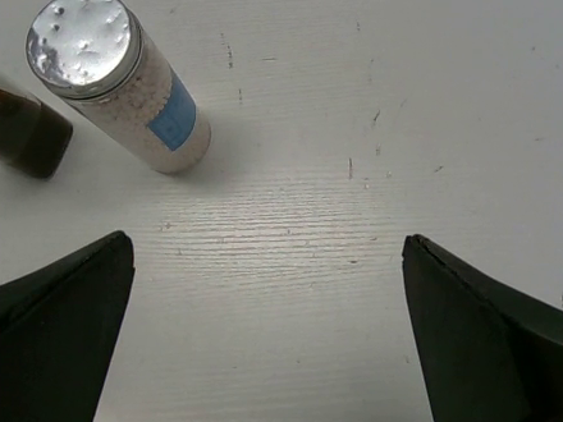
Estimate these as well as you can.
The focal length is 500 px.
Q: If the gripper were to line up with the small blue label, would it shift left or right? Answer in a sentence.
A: To line up with the small blue label, the gripper must shift left.
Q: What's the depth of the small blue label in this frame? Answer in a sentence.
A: The distance between the lens and the small blue label is 319 mm.
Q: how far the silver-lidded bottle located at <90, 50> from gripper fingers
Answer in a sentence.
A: The silver-lidded bottle located at <90, 50> is located 160 mm from the end effector's fingertips.
